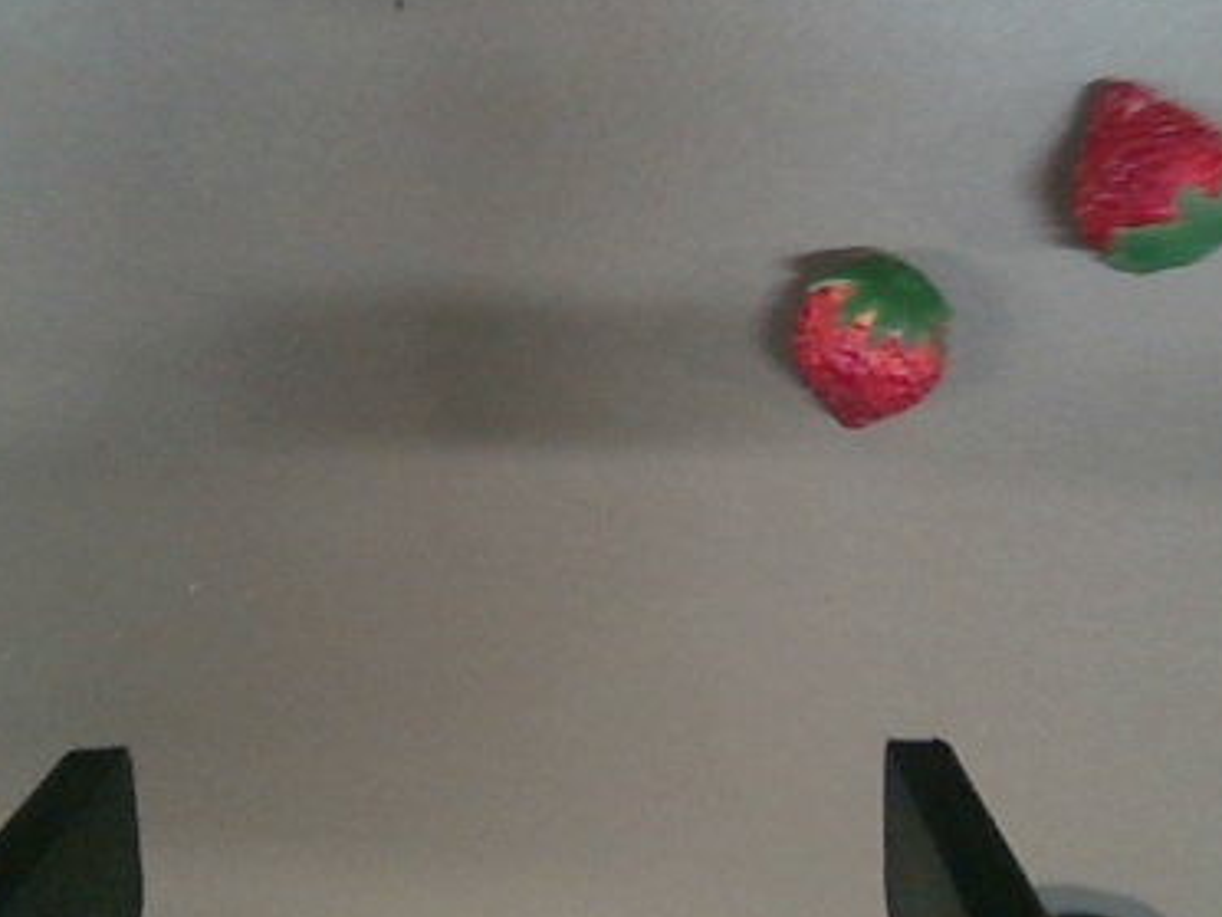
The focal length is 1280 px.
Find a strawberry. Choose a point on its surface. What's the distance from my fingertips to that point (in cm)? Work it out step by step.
Where the fingertips would meet: pixel (512, 764), depth ~ 16.4 cm
Strawberry: pixel (1161, 188), depth ~ 23.7 cm
Ahead = object depth - fingertip depth = 23.7 - 16.4 = 7.3 cm
Right of the fingertips ~ 11.6 cm
Down from the fingertips ~ -8.1 cm
Straight-line distance = sqrt(ahead**2 + right**2 + down**2) = sqrt(7.3**2 + 11.6**2 + (-8.1)**2) = 15.9 cm
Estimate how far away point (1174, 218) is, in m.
0.237
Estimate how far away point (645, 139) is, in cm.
26.9
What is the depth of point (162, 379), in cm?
29.8
